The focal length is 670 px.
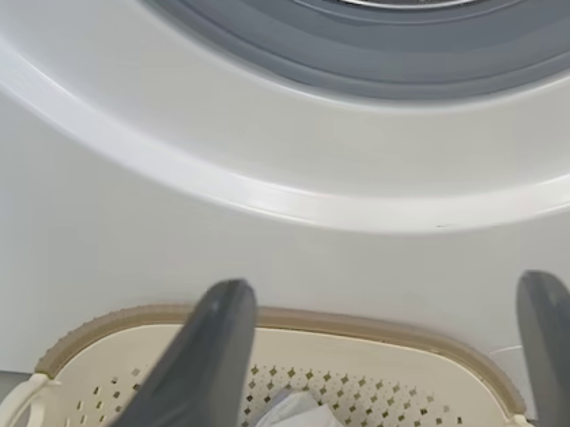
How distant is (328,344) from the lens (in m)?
0.433

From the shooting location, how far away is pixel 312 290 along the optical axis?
41.4cm

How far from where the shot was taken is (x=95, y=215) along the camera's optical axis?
1.236ft

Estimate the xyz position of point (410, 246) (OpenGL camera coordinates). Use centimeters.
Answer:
(7.2, -2.0, -38.1)

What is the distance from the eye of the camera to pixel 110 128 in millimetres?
345

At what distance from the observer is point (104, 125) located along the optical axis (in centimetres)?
34.3

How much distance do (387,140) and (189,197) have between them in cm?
10.6

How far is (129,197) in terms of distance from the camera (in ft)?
1.195

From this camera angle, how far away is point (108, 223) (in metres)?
0.381

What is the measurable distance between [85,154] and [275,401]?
0.676ft

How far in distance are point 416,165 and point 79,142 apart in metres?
0.168

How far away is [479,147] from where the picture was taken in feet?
1.128

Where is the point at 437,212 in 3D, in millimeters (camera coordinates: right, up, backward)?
(85, -1, -367)

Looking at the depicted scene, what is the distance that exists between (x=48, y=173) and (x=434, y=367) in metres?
0.254

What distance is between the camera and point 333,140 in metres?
0.349

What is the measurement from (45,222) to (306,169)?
0.463 ft

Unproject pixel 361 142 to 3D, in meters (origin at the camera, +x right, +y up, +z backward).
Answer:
(0.040, 0.037, -0.348)

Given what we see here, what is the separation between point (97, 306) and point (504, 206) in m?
0.251
